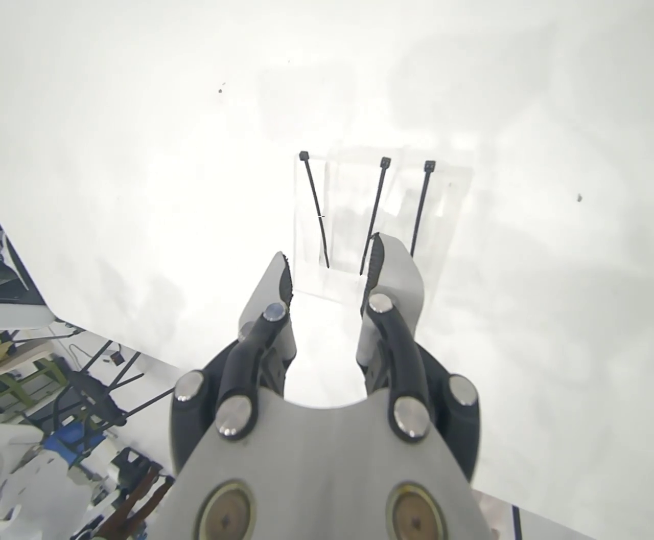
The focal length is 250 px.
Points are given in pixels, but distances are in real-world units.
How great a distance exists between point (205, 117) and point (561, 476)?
1.396 feet

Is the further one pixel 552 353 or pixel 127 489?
pixel 127 489

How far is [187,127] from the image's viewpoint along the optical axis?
0.196 metres

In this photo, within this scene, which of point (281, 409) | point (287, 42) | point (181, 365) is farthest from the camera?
point (181, 365)

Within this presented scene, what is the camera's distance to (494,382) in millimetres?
183

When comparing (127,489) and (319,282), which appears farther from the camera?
(127,489)

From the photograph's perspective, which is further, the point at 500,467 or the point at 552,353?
the point at 500,467

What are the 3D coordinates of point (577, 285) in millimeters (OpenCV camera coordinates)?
(149, 16, 140)

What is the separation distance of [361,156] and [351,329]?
0.148m

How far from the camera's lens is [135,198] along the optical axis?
0.255m

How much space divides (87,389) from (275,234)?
2.484 meters

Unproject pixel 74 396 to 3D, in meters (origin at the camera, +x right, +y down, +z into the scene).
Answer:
(-2.198, 1.175, 1.917)

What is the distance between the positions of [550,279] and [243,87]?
0.800 ft

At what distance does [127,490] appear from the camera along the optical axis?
134.77 inches

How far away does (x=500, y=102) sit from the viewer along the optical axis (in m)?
0.122

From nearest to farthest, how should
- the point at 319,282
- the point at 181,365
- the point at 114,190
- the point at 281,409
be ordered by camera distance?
the point at 281,409
the point at 319,282
the point at 114,190
the point at 181,365

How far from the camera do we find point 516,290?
0.153 m

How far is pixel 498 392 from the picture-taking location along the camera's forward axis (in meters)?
0.185

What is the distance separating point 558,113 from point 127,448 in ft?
19.822

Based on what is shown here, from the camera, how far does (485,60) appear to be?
11.8 cm

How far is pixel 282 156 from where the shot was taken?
177mm

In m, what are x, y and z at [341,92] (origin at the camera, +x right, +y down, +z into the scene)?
(0.007, -0.106, 0.146)

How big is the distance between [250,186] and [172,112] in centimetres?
9.3
